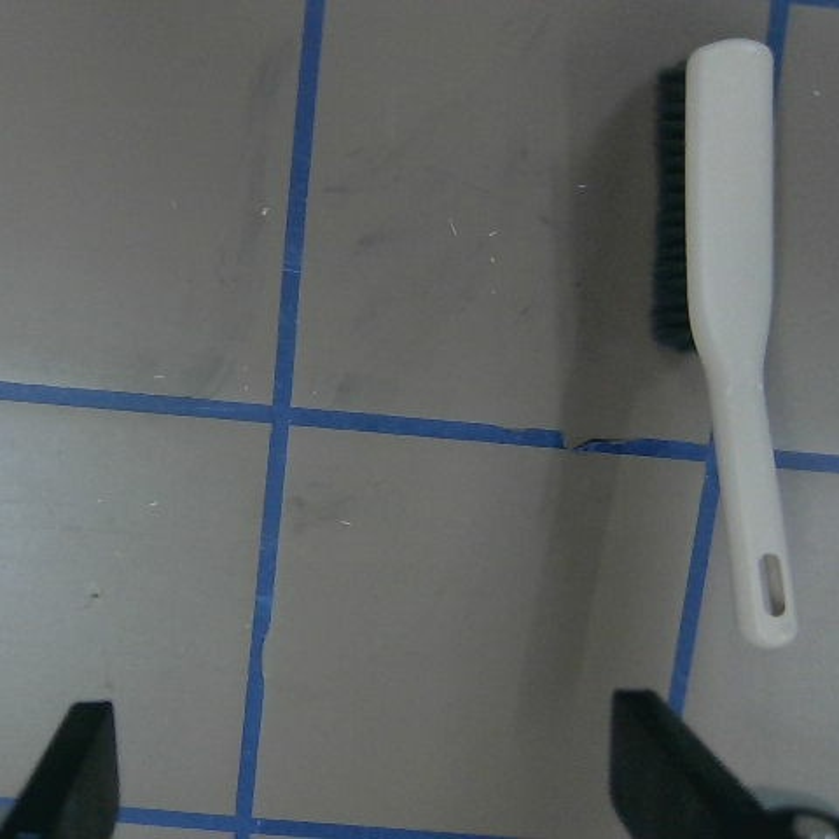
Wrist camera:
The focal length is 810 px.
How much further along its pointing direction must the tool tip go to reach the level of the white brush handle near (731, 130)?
Approx. 22.5 centimetres
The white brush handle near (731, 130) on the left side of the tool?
No
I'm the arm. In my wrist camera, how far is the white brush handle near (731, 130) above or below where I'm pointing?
17.1 centimetres up
